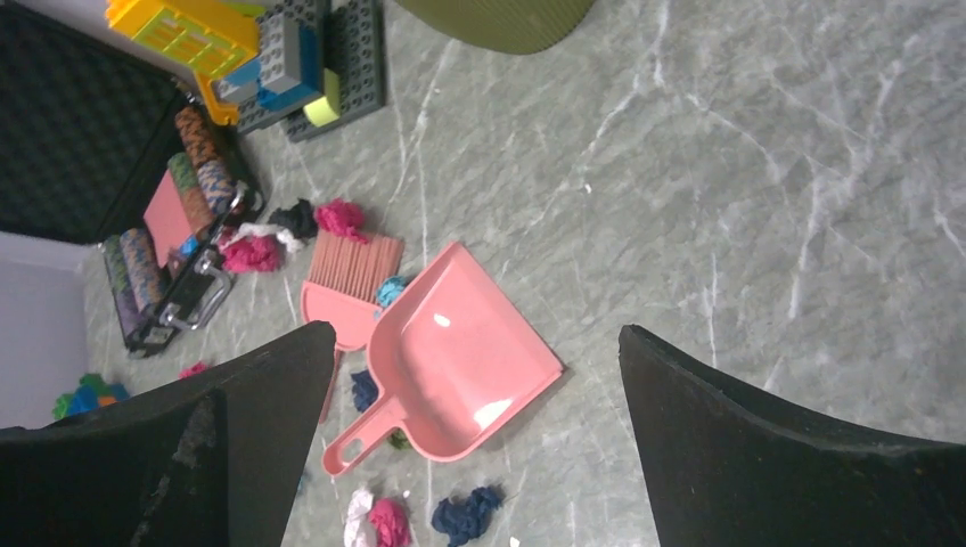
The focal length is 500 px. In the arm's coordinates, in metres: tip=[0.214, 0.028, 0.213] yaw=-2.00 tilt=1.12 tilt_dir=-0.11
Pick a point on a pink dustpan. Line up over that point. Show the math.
Pink dustpan: at (464, 364)
Where the gripper would land: (660, 342)
Error right in the image ≈ -0.155 m
Error up in the image ≈ -0.016 m
Image right, in the arm's axes = (cos(yaw), sin(yaw)) = (cos(-2.00), sin(-2.00)) = (-0.416, -0.909)
Image up, in the arm's axes = (-sin(yaw), cos(yaw)) = (0.909, -0.416)
Move = error right × image right + error up × image up = -0.155 × (-0.416, -0.909) + (-0.016) × (0.909, -0.416) = (0.050, 0.148) m
Goal = tip + move = (0.214, 0.028) + (0.050, 0.148) = (0.264, 0.176) m
Distance to move = √(0.050² + 0.148²) = 0.156 m
Lined up before moving (within 0.02 m)? 0.156 ≥ 0.02, so no
